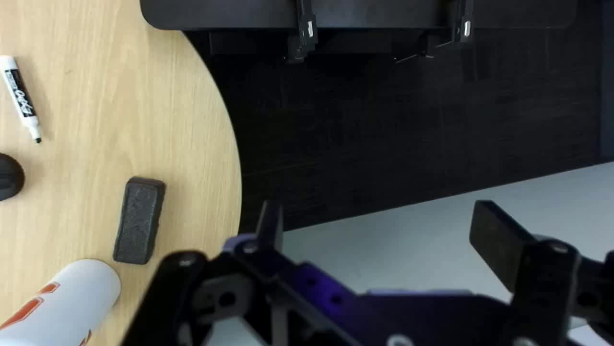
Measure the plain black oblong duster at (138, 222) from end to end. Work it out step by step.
Physical size ≈ 13.0 cm
Opposite edges: (131, 263), (147, 178)
Apparent size = √((147 - 131)² + (263 - 178)²) = 86 px
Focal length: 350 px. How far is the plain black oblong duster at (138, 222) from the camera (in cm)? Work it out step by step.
Depth = focal length · physical size / apparent size = 350 · 13.0 / 86 = 52.9 cm
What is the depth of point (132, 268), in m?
0.56
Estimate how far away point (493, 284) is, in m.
0.81
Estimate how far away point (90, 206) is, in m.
0.53
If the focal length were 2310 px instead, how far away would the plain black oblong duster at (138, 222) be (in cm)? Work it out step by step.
Depth = focal length · physical size / apparent size = 2310 · 13.0 / 86 = 349.2 cm
